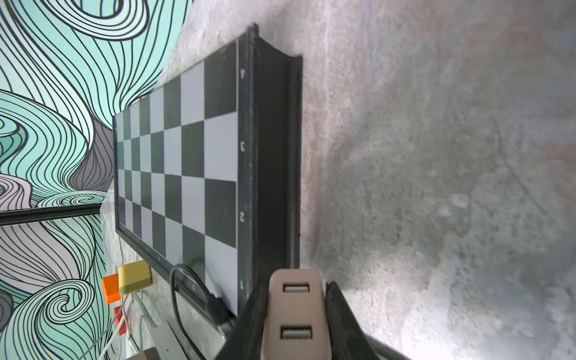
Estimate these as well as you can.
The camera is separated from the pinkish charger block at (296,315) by 7.9 cm.
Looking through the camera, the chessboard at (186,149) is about 16.5 cm away.
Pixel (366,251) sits 11.9 cm from the camera.
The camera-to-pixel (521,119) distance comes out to 7.9 cm.
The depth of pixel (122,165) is 30.1 cm.
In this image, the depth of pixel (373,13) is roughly 11.1 cm.
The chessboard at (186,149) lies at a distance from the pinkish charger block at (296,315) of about 14.3 cm.
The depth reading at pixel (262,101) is 11.7 cm.
